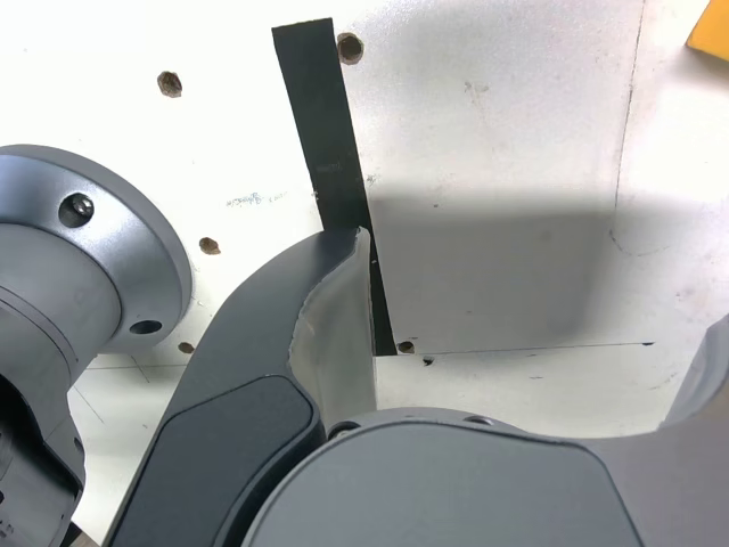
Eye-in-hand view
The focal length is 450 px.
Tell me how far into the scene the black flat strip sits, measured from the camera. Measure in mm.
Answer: Maybe 146 millimetres.
